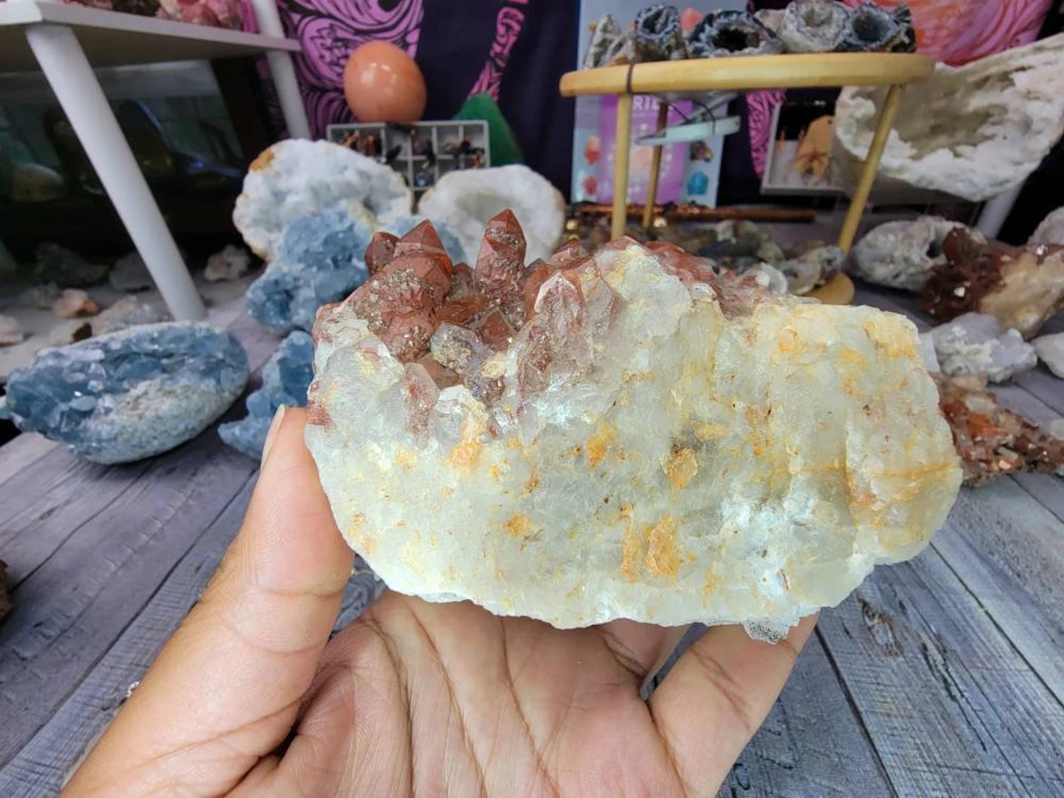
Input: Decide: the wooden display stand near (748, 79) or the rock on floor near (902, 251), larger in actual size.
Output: The wooden display stand
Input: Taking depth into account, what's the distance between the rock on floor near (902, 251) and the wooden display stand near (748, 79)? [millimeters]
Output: Around 237 millimetres
